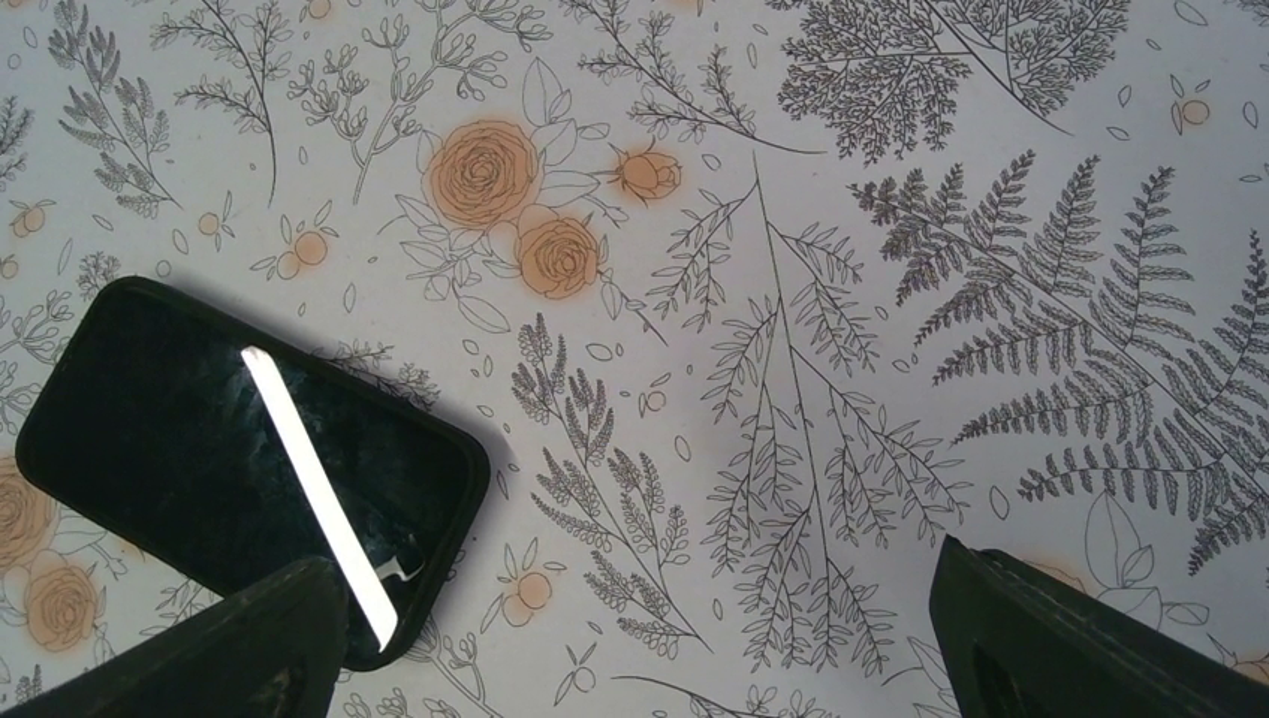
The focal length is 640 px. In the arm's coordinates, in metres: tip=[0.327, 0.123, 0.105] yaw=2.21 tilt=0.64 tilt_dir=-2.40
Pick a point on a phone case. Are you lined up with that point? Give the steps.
Phone case: pixel (430, 579)
Spot straight below the gripper: (679, 542)
Error right in the image ~ -0.073 m
Error up in the image ~ -0.011 m
Image right, in the arm's axes = (cos(yaw), sin(yaw)) = (cos(2.21), sin(2.21)) = (-0.597, 0.803)
Image up, in the arm's axes = (-sin(yaw), cos(yaw)) = (-0.803, -0.597)
Move = error right * image right + error up * image up = -0.073 * (-0.597, 0.803) + (-0.011) * (-0.803, -0.597) = (0.052, -0.052) m
New position = tip + move = (0.327, 0.123) + (0.052, -0.052) = (0.379, 0.071) m
Length of the move = sqrt(0.052**2 + (-0.052)**2) = 0.074 m
Lined up (within 0.02 m)? 0.074 >= 0.02, so no
